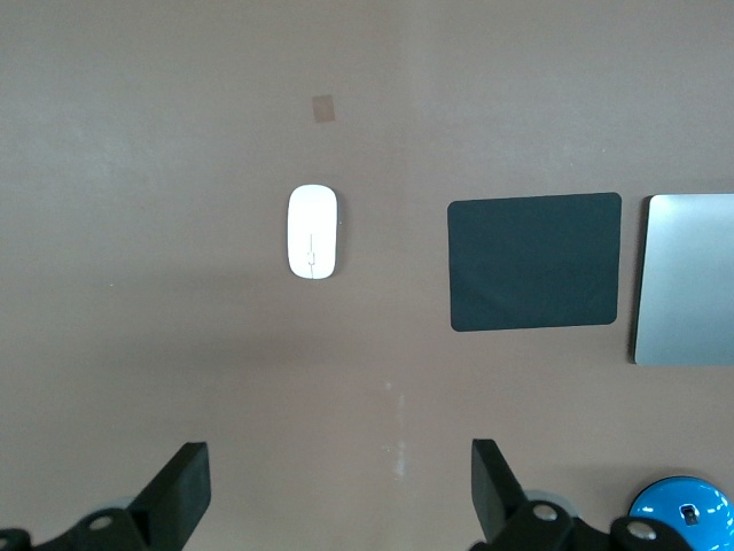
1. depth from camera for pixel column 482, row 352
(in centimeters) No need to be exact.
approx. 57cm
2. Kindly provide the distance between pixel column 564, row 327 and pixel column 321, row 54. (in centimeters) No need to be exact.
approx. 44cm
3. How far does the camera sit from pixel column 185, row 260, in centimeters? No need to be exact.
approx. 55cm
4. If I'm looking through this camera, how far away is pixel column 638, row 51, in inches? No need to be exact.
approx. 20in
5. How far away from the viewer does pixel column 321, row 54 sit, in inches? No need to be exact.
approx. 20in
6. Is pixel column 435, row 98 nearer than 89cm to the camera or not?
yes
